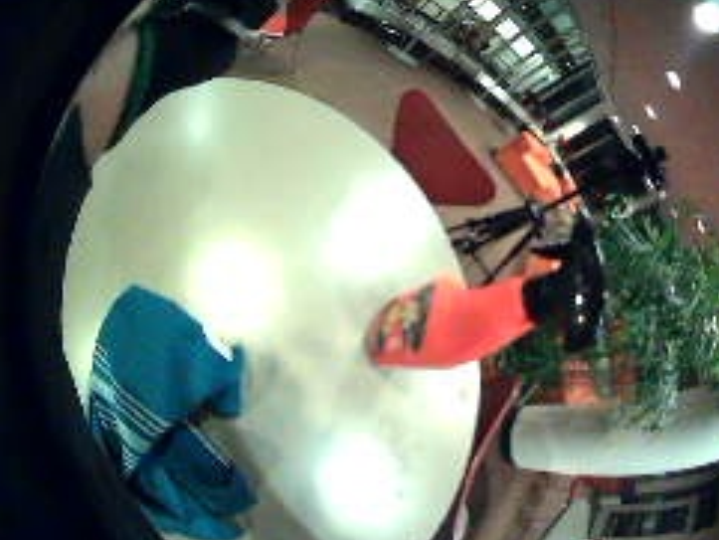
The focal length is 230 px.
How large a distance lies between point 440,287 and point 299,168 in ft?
0.919

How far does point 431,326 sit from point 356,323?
0.121 meters

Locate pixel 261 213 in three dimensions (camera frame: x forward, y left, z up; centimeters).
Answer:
(29.8, 13.7, 7.8)

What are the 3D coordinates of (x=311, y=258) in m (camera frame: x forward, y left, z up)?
(0.305, 0.065, 0.016)

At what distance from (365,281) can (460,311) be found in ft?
0.536

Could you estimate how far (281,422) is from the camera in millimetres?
226

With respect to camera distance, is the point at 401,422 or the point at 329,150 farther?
the point at 329,150

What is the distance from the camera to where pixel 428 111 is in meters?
0.626

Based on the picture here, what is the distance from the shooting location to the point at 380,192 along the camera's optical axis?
1.240 ft

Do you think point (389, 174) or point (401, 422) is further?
point (389, 174)

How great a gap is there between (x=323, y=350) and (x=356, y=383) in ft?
0.198

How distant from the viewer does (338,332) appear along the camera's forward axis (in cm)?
28.6

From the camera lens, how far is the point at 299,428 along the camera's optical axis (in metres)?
0.230

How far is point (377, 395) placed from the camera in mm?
273

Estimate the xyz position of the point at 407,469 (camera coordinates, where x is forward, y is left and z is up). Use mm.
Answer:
(243, -58, -284)

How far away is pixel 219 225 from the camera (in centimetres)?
27.2

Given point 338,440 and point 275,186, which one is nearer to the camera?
point 338,440

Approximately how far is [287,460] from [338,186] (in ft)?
1.289

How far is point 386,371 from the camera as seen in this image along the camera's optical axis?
288 mm

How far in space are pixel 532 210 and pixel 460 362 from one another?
1.838ft

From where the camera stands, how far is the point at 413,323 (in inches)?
8.80
